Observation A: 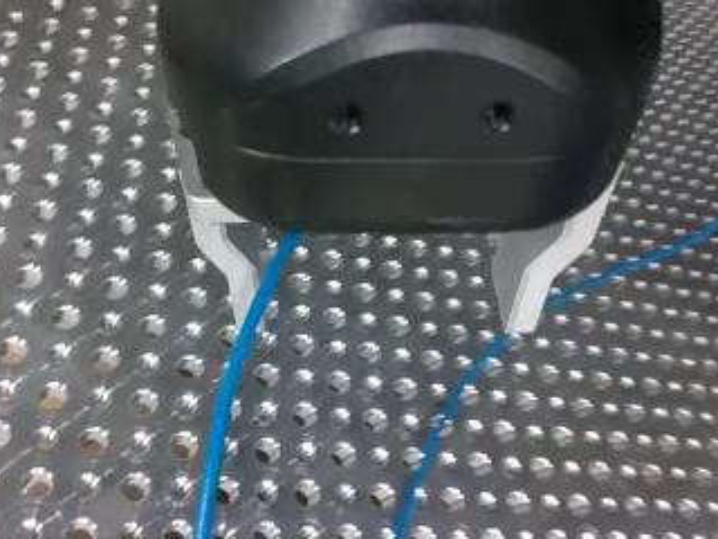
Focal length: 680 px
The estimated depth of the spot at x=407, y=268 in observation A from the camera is 30.2 cm.
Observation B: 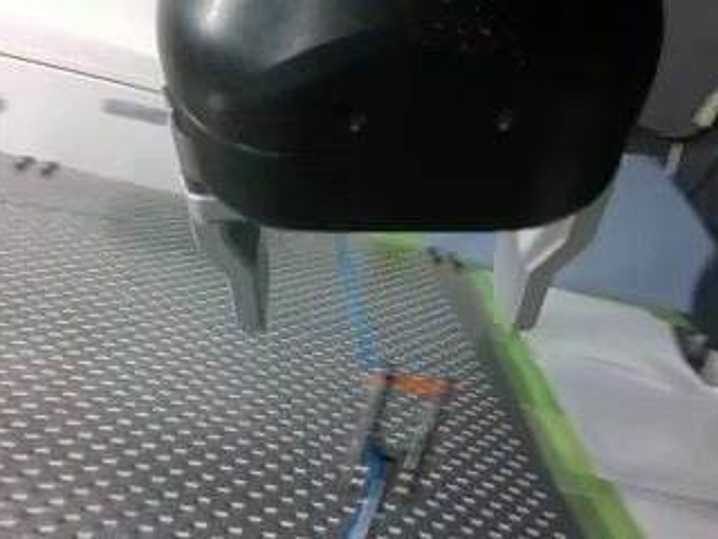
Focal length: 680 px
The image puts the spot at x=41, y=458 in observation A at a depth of 20.3 cm.
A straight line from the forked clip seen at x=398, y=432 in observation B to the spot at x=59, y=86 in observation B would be 102.4 cm long.
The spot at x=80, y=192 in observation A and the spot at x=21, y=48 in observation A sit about 7.6 cm from each other.
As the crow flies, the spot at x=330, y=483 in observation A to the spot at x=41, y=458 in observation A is 9.4 cm.
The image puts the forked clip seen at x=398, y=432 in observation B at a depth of 52.5 cm.
